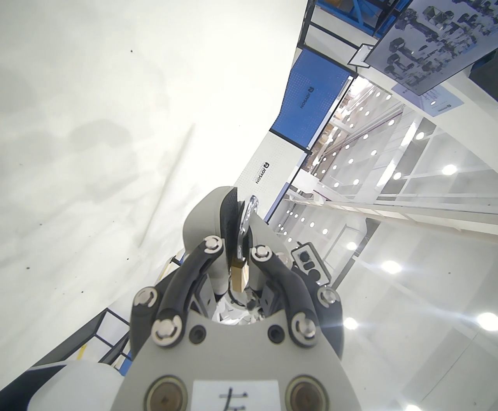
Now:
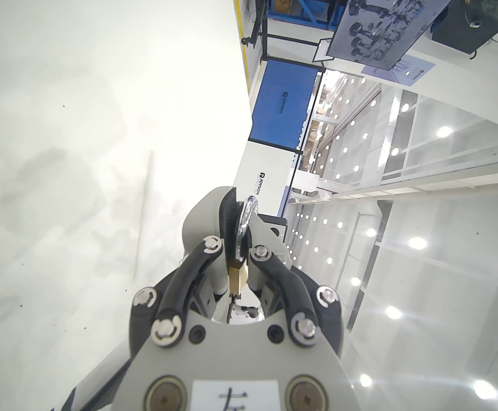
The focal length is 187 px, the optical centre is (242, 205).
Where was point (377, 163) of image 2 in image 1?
[377, 182]
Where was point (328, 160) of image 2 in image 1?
[332, 166]
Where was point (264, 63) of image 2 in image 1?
[299, 51]
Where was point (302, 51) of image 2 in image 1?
[340, 49]
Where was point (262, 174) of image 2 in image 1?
[266, 164]
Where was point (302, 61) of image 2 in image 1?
[337, 60]
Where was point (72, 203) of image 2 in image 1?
[107, 167]
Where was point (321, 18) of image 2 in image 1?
[369, 22]
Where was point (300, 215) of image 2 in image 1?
[290, 212]
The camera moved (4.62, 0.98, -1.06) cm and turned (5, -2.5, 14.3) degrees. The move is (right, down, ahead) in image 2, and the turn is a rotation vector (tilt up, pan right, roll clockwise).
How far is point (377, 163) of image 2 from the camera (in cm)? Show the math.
Match in image 1: (377, 182)
Lens distortion: too large to triangulate
Depth: about 492.0 cm
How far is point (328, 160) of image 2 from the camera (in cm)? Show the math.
Match in image 1: (332, 166)
Lens distortion: small
Without the rotation = (332, 166) rotated by (-5, 2.5, -14.3) degrees = (330, 160)
Parallax in x = 330 - 328 = 2 px, too small to triangulate
Depth: about 689.3 cm
